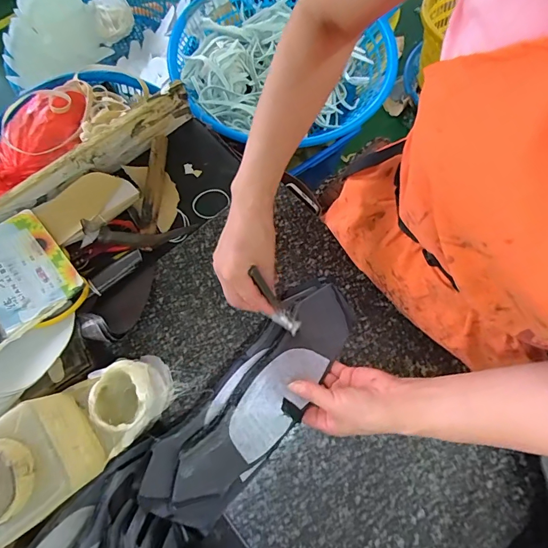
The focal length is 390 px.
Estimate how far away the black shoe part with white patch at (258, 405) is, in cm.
46.9
